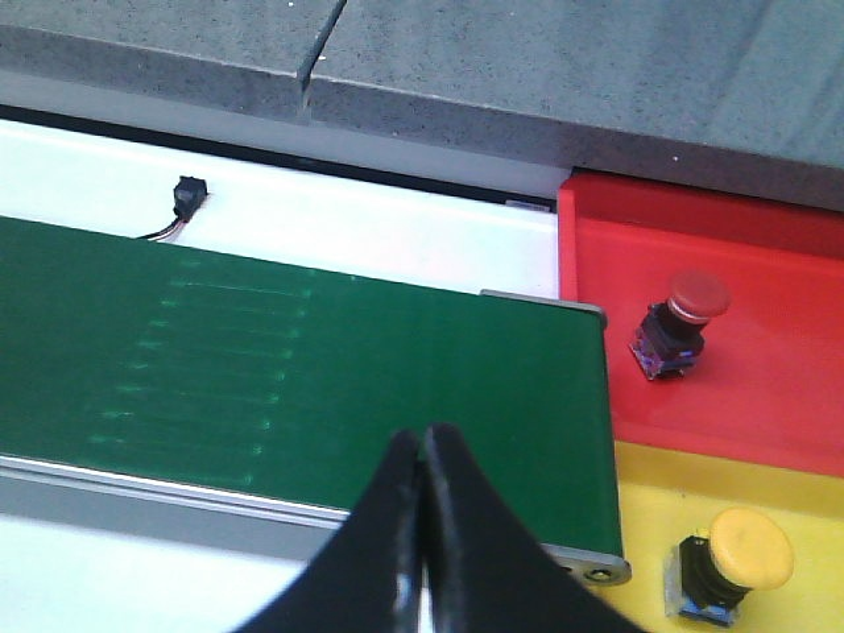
Input: If someone blew on the yellow cap located at (748, 546) from the side facing away from the middle of the photo, which way would it drift in the image, left or right?
Output: Left
Input: After spinning the image half a turn, is the red-capped button located at (699, 297) on the left-hand side?
Output: Yes
